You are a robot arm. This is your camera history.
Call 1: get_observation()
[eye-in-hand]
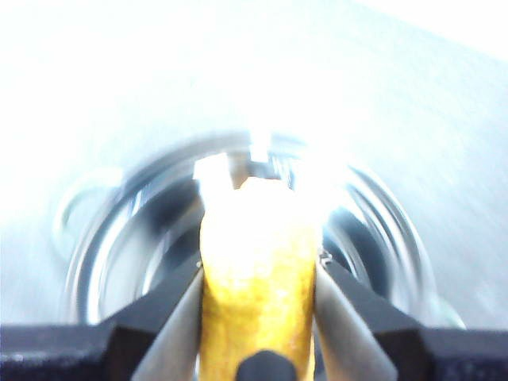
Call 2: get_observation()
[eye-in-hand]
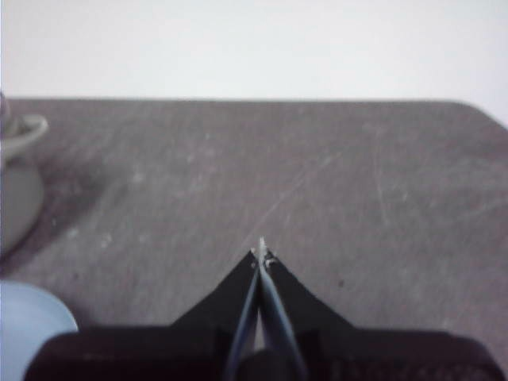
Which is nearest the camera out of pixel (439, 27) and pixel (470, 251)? pixel (470, 251)
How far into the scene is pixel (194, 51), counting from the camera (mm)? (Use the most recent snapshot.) 714
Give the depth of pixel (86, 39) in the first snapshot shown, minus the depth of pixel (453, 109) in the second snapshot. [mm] -208
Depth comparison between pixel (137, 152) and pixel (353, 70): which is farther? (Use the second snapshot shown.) pixel (353, 70)
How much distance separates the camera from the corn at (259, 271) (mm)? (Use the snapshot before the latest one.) 100
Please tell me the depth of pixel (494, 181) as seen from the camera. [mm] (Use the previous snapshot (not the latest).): 408
